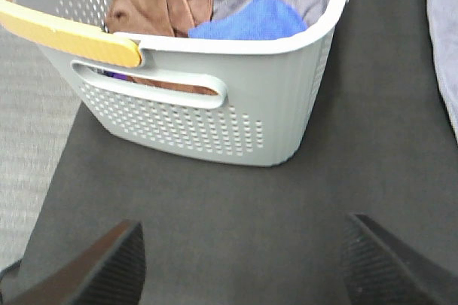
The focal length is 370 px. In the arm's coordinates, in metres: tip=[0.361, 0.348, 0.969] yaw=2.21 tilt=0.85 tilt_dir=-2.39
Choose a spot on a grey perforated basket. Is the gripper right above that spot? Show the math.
Grey perforated basket: pixel (226, 125)
Spot straight below the gripper: (265, 304)
Error right in the image ≈ -0.028 m
Error up in the image ≈ 0.134 m
Image right, in the arm's axes = (cos(yaw), sin(yaw)) = (cos(2.21), sin(2.21)) = (-0.597, 0.803)
Image up, in the arm's axes = (-sin(yaw), cos(yaw)) = (-0.803, -0.597)
Move = error right × image right + error up × image up = -0.028 × (-0.597, 0.803) + 0.134 × (-0.803, -0.597) = (-0.091, -0.102) m
Goal = tip + move = (0.361, 0.348) + (-0.091, -0.102) = (0.270, 0.246) m
Distance to move = √((-0.091)² + (-0.102)²) = 0.137 m
Lined up (within 0.02 m)? 0.137 ≥ 0.02, so no
